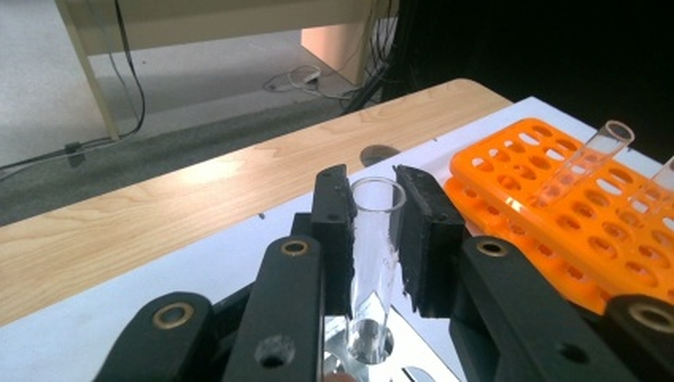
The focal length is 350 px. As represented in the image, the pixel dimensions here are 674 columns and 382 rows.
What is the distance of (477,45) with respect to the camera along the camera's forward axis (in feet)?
3.833

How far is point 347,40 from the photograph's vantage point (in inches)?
67.60

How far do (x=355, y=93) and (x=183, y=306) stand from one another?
5.870ft

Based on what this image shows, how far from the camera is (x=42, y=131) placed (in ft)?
4.446

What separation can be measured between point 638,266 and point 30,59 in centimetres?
242.7

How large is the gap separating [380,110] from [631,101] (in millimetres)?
808

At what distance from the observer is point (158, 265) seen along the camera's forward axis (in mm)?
223

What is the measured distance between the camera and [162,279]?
0.216m

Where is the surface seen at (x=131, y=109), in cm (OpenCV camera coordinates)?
(-89.9, -35.9, 149.9)

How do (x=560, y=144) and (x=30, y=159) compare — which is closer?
(x=560, y=144)

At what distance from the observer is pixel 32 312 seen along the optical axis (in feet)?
0.696

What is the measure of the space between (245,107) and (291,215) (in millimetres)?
1461

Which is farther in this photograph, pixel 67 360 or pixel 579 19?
pixel 579 19

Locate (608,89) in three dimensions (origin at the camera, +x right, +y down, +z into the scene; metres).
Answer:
(0.703, -0.262, 0.886)

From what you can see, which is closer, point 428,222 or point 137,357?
point 137,357

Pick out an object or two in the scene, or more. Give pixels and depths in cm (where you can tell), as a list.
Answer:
- clear test tube (371, 245)
- wooden board (159, 207): 28.2 cm

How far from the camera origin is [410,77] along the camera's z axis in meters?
1.355

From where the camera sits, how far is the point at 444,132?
40.6 cm
